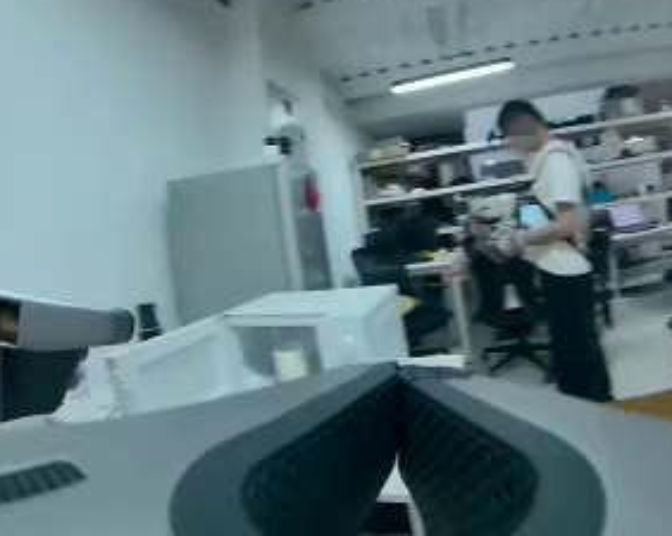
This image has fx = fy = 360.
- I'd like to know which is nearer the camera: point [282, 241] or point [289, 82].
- Point [282, 241]
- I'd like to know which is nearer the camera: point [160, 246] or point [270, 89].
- Point [160, 246]
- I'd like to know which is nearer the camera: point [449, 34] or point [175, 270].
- Point [175, 270]
